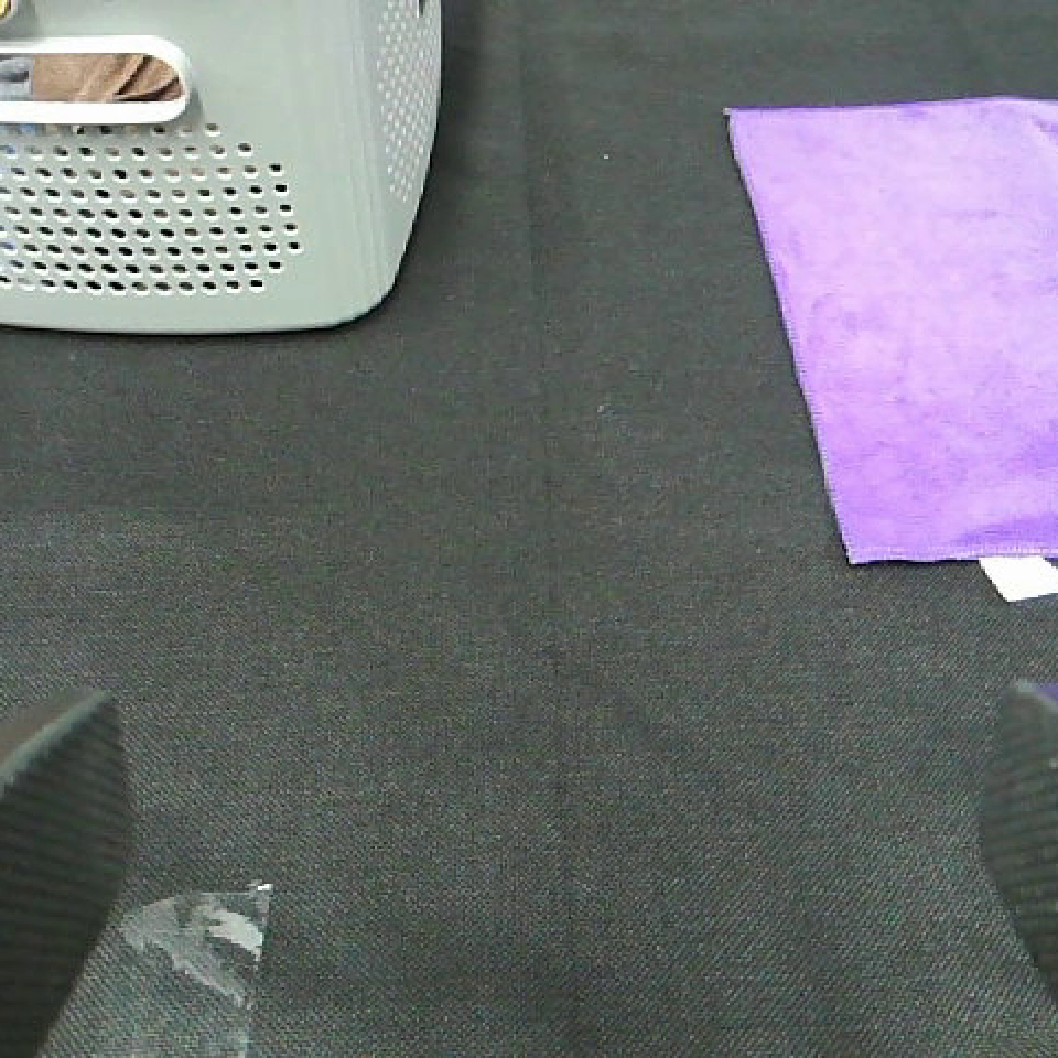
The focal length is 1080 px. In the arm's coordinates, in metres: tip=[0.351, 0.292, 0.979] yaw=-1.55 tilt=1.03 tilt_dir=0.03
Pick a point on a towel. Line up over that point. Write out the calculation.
Towel: at (1023, 331)
Spot straight below the gripper: below the picture
Error right in the picture ≈ 0.193 m
Error up in the picture ≈ 0.276 m
Picture right, in the arm's axes = (cos(yaw), sin(yaw)) = (cos(-1.55), sin(-1.55)) = (0.021, -1.000)
Picture up, in the arm's axes = (-sin(yaw), cos(yaw)) = (1.000, 0.021)
Move = error right × picture right + error up × picture up = 0.193 × (0.021, -1.000) + 0.276 × (1.000, 0.021) = (0.280, -0.187) m
Target = tip + move = (0.351, 0.292) + (0.280, -0.187) = (0.631, 0.105) m
Distance to move = √(0.280² + (-0.187)²) = 0.337 m
Lined up before moving (within 0.02 m)? 0.337 ≥ 0.02, so no
